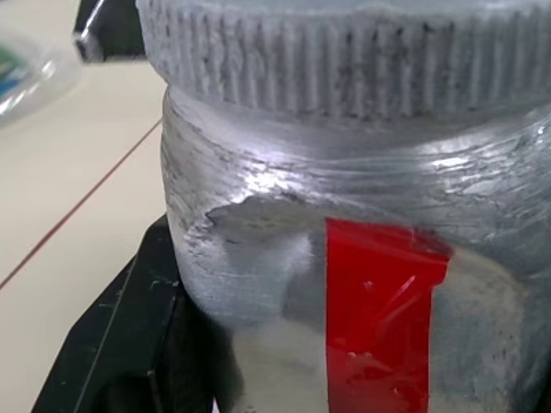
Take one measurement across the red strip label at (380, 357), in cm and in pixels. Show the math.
Actual size ≈ 1.1 cm
Edge pixels: (327, 357), (427, 357)
Size in the image = 427 - 327 = 100 px
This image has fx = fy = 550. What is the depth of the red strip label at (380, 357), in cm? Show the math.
Distance from the camera = focal length · actual size / size in the image = 550 · 1.1 / 100 = 6.0 cm
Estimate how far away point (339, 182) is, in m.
0.053
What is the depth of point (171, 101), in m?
0.061
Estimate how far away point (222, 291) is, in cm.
6.1
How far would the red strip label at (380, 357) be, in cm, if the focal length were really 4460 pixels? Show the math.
Distance from the camera = focal length · actual size / size in the image = 4460 · 1.1 / 100 = 49.1 cm
